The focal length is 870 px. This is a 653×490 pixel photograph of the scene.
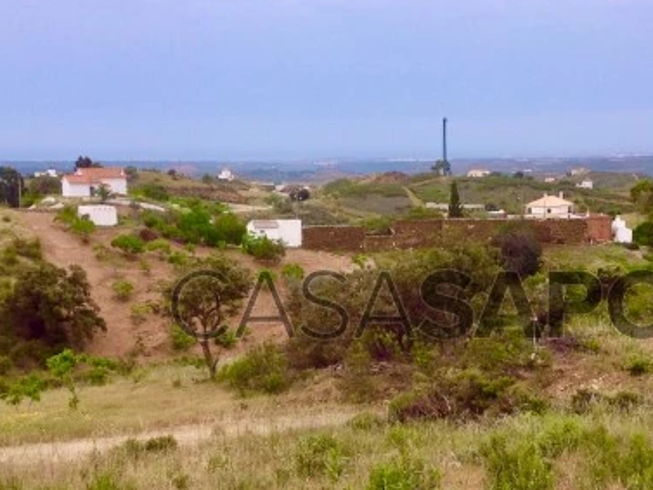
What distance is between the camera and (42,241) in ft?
126

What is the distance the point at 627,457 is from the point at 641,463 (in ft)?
0.42

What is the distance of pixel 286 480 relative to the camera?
7.58 metres

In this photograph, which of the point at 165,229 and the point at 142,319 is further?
the point at 165,229

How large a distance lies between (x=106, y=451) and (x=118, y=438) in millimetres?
1535

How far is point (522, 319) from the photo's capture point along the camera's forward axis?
16249 mm

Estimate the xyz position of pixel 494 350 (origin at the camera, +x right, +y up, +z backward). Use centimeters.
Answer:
(263, -166, -1341)

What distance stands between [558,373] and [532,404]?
2.35 meters

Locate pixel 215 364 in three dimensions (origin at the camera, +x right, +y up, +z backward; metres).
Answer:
(-2.40, -2.63, -19.34)

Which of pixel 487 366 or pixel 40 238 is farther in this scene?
pixel 40 238

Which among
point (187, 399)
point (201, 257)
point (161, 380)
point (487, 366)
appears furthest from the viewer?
point (201, 257)

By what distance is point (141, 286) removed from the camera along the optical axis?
34.3 m

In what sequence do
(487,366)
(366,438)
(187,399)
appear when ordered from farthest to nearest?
(187,399) → (487,366) → (366,438)

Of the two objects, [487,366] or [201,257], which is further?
[201,257]

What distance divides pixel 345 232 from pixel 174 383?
23.8 m

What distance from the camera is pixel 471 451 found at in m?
8.12

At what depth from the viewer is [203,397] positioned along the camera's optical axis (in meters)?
15.8

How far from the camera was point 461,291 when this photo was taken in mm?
16509

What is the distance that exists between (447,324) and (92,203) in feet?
118

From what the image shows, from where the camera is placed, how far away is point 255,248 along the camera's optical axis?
38.5 metres

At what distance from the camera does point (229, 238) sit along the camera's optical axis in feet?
135

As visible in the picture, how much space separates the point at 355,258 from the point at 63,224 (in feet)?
49.0

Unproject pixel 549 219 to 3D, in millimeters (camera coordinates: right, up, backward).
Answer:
(9651, 1134, -36998)
